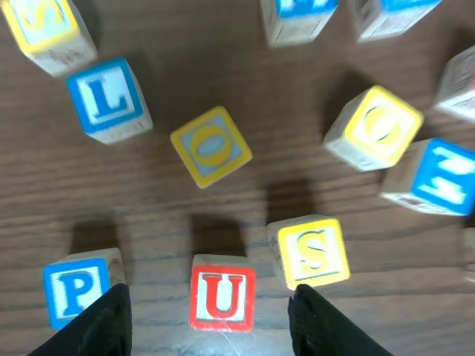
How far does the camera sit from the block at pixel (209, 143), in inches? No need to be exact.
6 in.

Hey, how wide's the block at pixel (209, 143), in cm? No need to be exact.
Roughly 3 cm.

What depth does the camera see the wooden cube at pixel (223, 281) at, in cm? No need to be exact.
Approximately 16 cm.

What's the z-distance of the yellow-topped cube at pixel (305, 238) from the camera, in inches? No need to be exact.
The depth is 6 in.

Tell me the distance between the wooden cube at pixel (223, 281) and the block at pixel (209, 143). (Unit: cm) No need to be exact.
They're about 7 cm apart.

